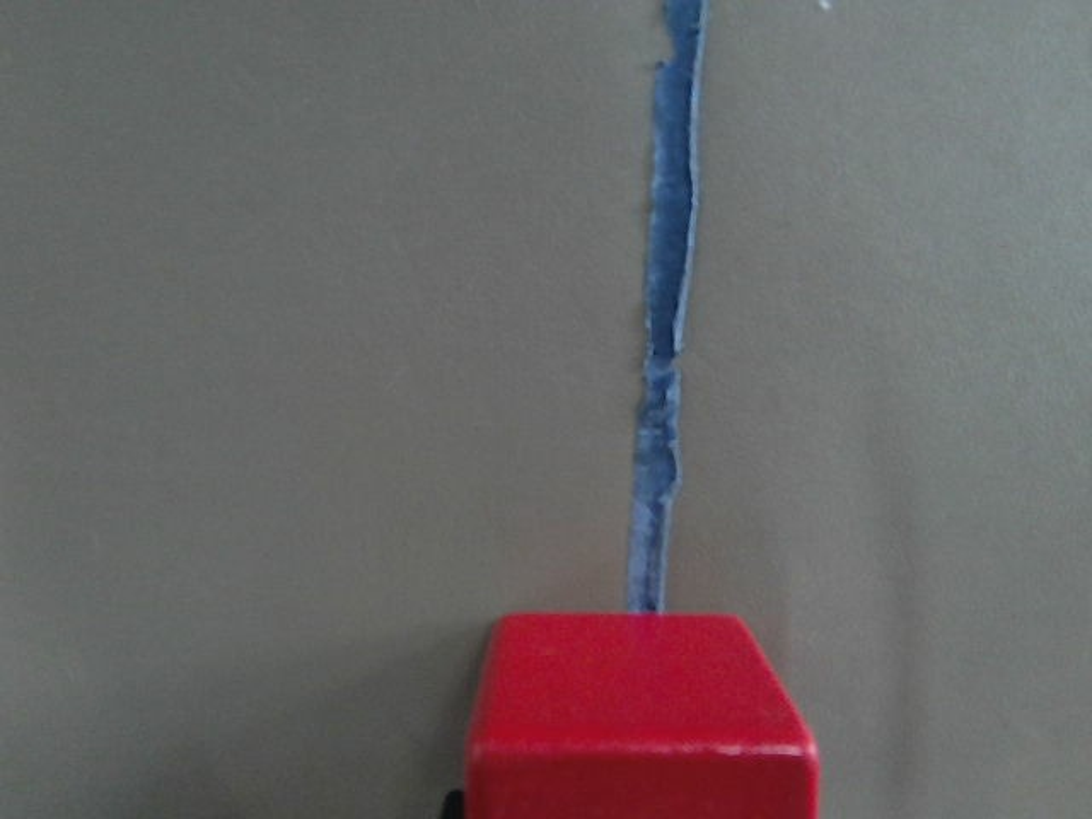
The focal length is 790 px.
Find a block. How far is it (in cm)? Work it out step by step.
Location: (611, 715)
Edges: (473, 716), (801, 716)
Apparent span = 801 - 473 = 328 px
Actual span ≈ 4.6 cm
Distance = focal length * actual span / apparent span = 790 * 4.6 / 328 = 11.1 cm
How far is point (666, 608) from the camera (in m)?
0.158
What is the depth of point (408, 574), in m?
0.158
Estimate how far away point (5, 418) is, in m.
0.155
